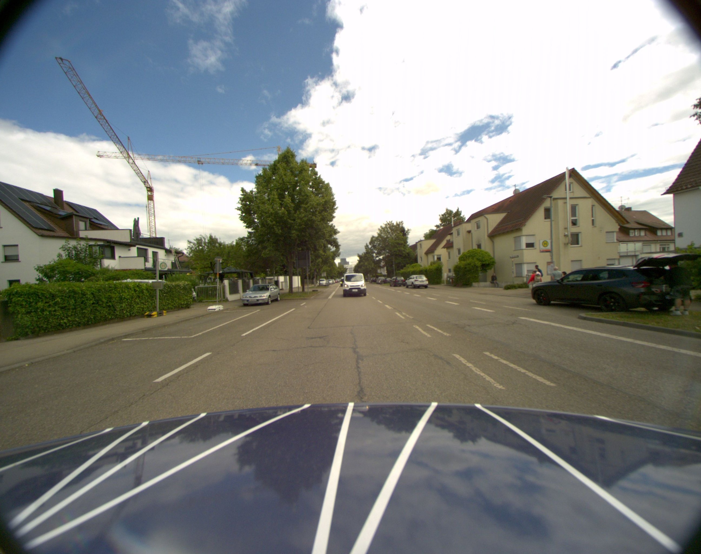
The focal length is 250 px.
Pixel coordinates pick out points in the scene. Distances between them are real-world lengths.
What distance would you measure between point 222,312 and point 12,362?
26.2ft

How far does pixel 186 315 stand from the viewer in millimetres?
12334

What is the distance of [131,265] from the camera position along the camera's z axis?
22.1m

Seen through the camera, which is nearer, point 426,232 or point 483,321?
point 483,321

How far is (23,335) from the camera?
6.79 meters

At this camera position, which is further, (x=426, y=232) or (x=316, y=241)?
(x=426, y=232)

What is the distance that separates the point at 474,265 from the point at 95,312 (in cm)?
2732

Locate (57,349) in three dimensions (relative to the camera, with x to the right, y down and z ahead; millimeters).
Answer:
(-7757, 1821, 6482)

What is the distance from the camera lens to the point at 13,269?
19787 millimetres

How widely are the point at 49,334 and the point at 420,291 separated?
24686 millimetres

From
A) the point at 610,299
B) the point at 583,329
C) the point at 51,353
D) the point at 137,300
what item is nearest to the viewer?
the point at 51,353

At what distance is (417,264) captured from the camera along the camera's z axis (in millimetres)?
47398

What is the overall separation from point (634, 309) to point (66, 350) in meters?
16.6

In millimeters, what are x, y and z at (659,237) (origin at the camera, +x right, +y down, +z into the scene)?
(48984, -6800, 39204)

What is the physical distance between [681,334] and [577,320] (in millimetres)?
2519

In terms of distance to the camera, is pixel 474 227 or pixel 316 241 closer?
pixel 316 241

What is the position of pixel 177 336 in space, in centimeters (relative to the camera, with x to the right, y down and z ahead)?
(-570, 185, 803)

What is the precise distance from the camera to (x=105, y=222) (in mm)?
29102

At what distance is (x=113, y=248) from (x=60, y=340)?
1900cm

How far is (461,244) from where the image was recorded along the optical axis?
34861 millimetres

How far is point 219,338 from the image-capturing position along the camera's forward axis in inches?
295

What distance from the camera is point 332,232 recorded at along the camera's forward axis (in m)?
21.5

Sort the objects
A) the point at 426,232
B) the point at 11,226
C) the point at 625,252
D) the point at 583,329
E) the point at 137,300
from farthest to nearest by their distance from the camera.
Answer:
the point at 426,232
the point at 625,252
the point at 11,226
the point at 137,300
the point at 583,329
